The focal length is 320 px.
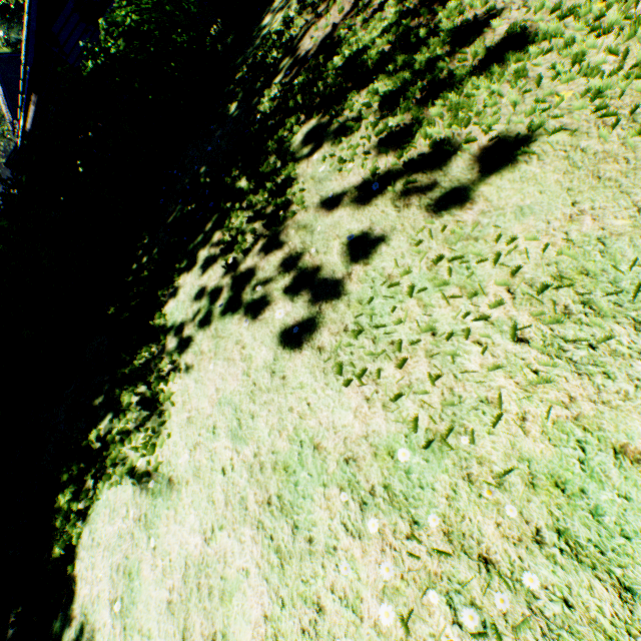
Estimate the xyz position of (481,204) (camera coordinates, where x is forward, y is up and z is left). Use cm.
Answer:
(252, 91, -127)

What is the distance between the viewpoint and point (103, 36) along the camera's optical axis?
25.0 feet

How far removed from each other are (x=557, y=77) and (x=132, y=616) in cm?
588

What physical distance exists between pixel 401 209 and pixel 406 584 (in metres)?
2.76

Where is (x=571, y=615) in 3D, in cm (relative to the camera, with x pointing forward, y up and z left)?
(139, -128, -109)

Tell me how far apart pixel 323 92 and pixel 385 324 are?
151 inches

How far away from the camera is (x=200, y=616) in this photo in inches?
98.1

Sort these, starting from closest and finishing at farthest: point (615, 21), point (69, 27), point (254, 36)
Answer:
point (615, 21)
point (254, 36)
point (69, 27)

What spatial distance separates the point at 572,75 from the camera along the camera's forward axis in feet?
7.91

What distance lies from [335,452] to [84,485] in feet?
13.9

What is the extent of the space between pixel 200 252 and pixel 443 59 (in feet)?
13.0

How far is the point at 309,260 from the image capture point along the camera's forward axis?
339 cm

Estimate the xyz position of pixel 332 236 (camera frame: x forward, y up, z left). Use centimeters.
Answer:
(333, 87, -12)

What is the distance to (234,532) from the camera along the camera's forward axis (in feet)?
8.52

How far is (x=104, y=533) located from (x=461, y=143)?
18.3ft

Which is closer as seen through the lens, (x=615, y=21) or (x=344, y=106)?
(x=615, y=21)

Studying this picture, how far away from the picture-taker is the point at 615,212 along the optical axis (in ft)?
6.41

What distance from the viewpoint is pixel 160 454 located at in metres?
3.65

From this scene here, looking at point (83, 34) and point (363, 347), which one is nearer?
point (363, 347)

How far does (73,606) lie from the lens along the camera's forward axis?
3.58 m

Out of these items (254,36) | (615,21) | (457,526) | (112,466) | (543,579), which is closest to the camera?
(543,579)

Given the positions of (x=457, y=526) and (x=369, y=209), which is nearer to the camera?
(x=457, y=526)

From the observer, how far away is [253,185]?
469 centimetres
